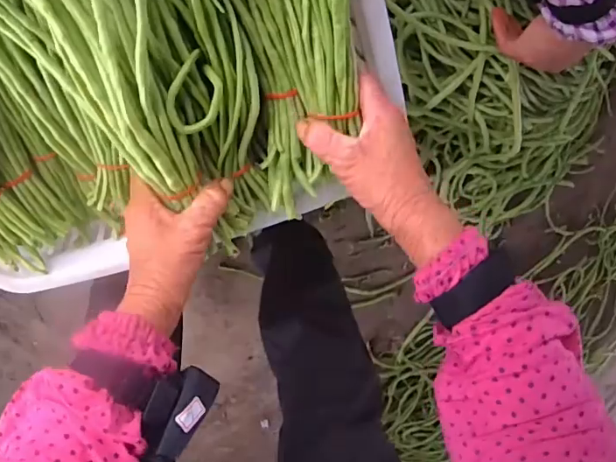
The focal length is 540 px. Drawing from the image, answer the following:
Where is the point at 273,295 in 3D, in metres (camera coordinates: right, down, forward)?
(-0.041, 0.079, 0.665)

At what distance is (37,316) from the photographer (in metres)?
0.899

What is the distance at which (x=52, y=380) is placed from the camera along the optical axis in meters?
0.306

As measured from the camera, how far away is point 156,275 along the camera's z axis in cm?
35.9

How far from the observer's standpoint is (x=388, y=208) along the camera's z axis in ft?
1.176

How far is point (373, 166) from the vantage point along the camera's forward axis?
361 millimetres

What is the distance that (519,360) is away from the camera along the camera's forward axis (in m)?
0.314

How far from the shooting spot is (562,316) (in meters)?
0.329

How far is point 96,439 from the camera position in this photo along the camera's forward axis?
0.987 ft

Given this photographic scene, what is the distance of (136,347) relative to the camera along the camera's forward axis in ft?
1.086

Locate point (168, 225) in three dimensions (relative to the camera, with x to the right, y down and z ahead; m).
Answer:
(-0.100, -0.004, 0.377)

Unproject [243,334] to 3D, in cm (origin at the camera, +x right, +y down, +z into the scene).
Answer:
(-11.3, 19.2, 100.1)
